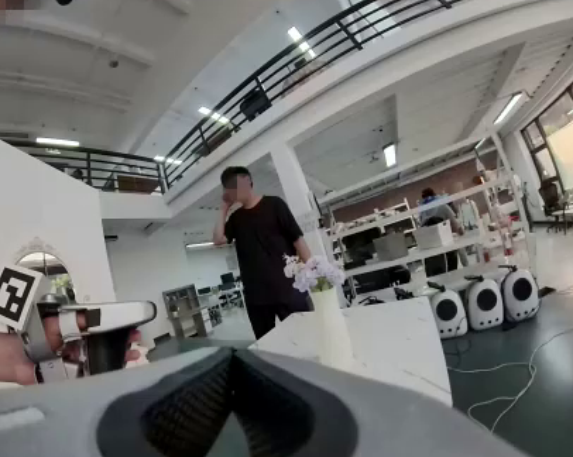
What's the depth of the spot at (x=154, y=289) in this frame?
I'd estimate 404.8 centimetres.
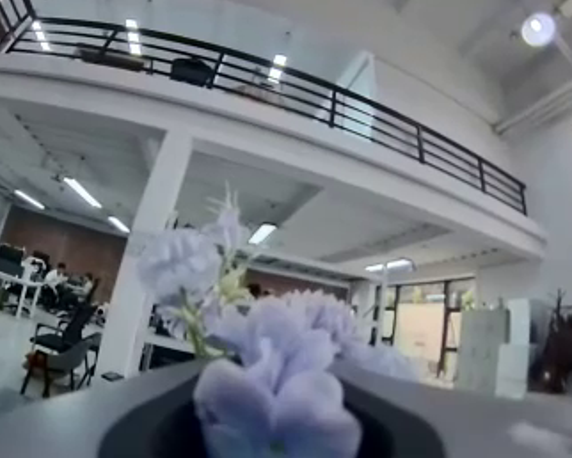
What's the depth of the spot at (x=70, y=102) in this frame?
I'd estimate 182.1 centimetres.
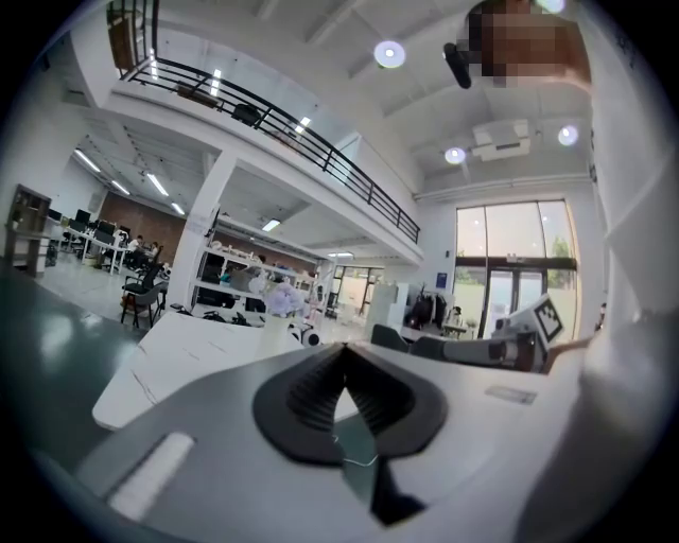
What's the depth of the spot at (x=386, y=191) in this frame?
I'd estimate 428.5 centimetres.
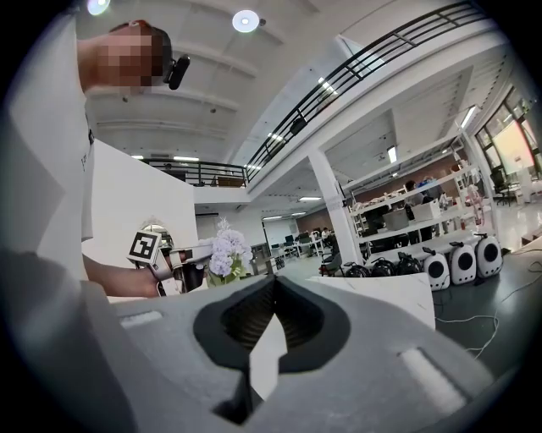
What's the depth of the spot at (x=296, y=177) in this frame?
I'd estimate 349.4 centimetres.
